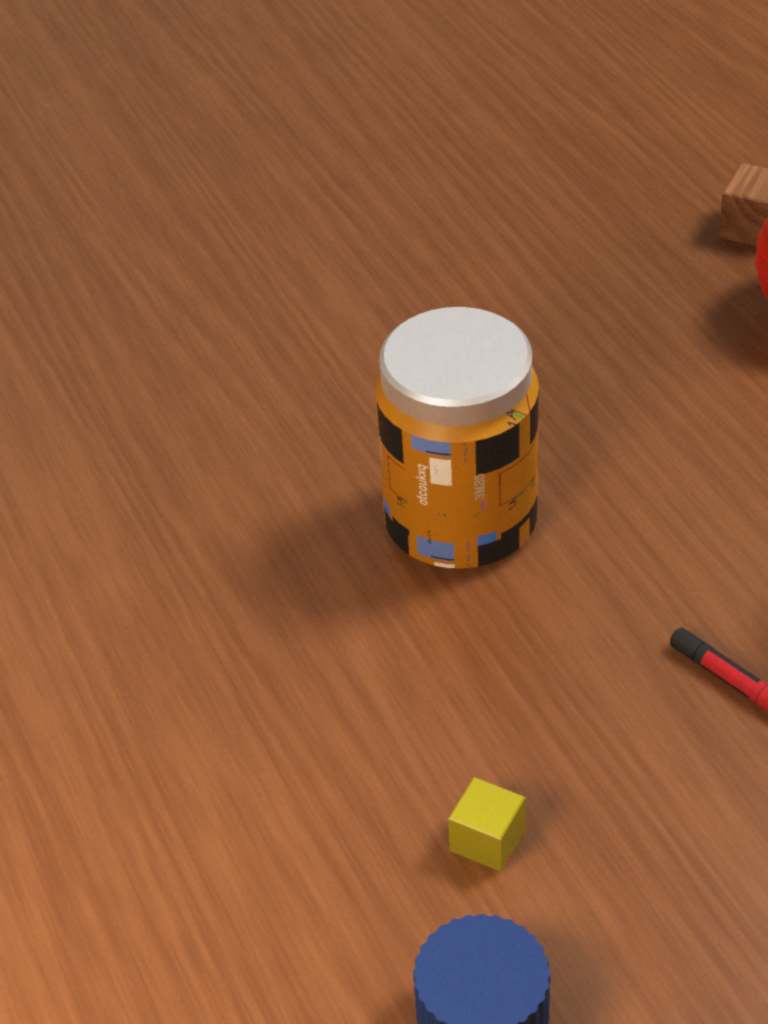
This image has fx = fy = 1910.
In this image, is the block seen at x=487, y=824 over 1000 millimetres away from the camera? Reply YES or NO. -> NO
Which one is closer to the lens, the point at x=537, y=344 or the jar seen at x=458, y=437, in this image? -> The jar seen at x=458, y=437
Which is at a greater distance from the camera, the point at x=246, y=262 or the point at x=477, y=384? -> The point at x=246, y=262
How far is the jar seen at x=458, y=437 from the block seen at x=487, y=824? -> 168 millimetres
how far away is the point at x=500, y=947 from the camera in this shot -> 696 millimetres
Give the depth of the point at x=291, y=989 relative to the camera. -> 724 millimetres
What's the straight distance from the point at x=246, y=262 over to the point at x=384, y=143? -> 133 millimetres
